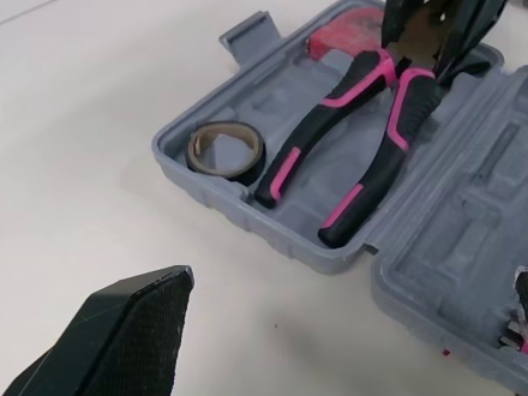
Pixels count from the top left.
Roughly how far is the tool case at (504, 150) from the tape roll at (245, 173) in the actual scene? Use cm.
13.8 cm.
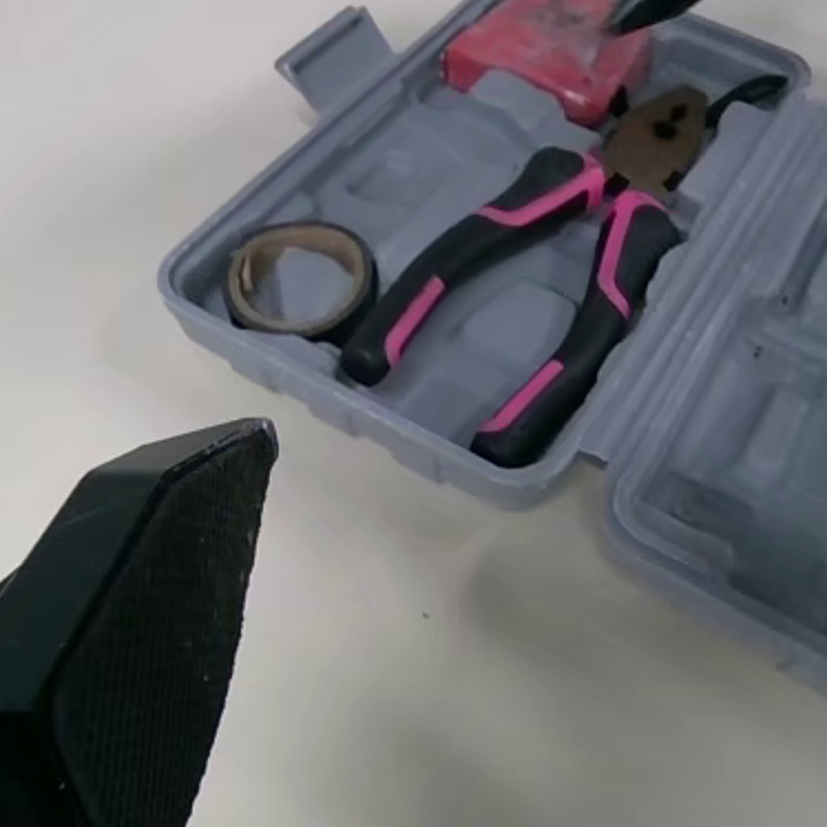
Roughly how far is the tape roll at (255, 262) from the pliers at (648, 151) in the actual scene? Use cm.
12.4 cm.
